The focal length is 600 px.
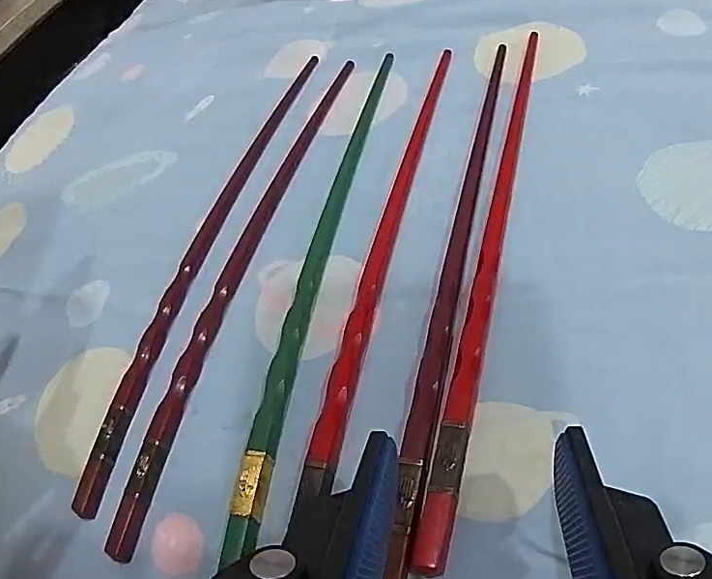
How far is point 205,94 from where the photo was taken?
1.042 ft

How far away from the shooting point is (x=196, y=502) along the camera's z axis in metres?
0.17

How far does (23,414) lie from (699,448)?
0.24 meters

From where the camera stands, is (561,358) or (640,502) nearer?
(640,502)

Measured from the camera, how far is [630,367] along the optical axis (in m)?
0.15

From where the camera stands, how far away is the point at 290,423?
6.80 inches

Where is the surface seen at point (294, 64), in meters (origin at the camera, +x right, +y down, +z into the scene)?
(-0.037, -0.120, 0.307)

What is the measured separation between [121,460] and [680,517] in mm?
168

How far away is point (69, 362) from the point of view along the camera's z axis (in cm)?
22.1

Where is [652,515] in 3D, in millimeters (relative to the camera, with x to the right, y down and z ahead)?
(46, 37, 82)

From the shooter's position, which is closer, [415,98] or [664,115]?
[664,115]

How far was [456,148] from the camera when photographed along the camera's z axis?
0.23m

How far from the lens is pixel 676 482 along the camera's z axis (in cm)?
12.7

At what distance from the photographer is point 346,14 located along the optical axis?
1.083ft

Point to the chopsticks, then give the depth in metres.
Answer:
[368,272], 0.198 metres

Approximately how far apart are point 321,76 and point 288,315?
14.9 centimetres

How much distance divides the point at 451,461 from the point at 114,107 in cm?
31.5

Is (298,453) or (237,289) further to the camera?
(237,289)
